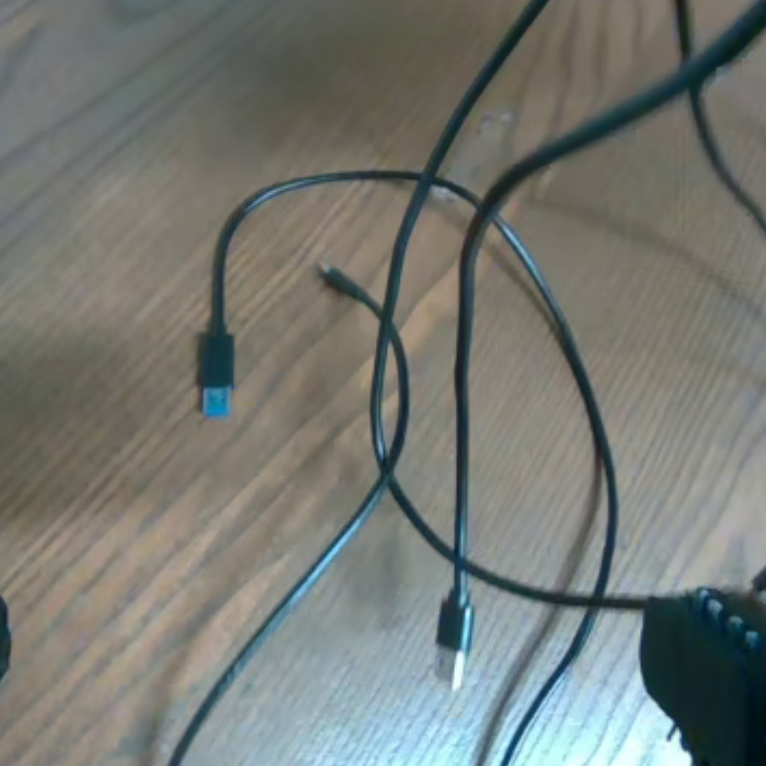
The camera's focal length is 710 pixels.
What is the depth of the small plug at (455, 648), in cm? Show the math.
Real size ≈ 4.0 cm
Edge pixels: (455, 593), (455, 689)
Apparent size = 689 - 593 = 96 px
Depth = focal length · real size / apparent size = 710 · 4.0 / 96 = 29.6 cm
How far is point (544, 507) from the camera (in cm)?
34.0
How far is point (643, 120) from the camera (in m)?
0.436
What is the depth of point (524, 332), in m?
0.372
